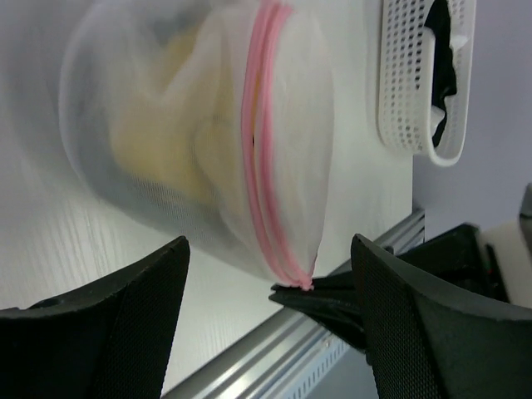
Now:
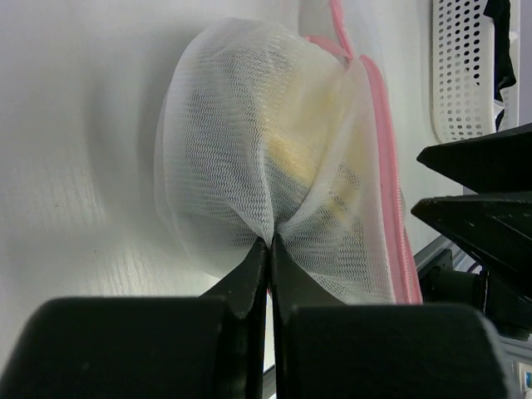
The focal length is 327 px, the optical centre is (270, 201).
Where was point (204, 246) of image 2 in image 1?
hidden
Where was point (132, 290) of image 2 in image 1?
hidden
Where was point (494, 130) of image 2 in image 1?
[430, 140]
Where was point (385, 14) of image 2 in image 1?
[324, 24]
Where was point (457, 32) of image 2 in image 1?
[403, 38]
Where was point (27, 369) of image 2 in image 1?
on the gripper
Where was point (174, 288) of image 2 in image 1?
hidden
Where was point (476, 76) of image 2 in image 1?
[417, 85]
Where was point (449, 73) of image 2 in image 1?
[394, 79]
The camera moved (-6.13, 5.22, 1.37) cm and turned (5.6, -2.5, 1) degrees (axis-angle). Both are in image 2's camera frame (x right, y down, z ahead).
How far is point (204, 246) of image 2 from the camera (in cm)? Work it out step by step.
In image 1: hidden, so can't triangulate
Depth by eye: about 14.5 cm
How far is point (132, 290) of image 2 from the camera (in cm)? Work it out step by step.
In image 1: hidden, so can't triangulate
Depth by eye: about 17.9 cm
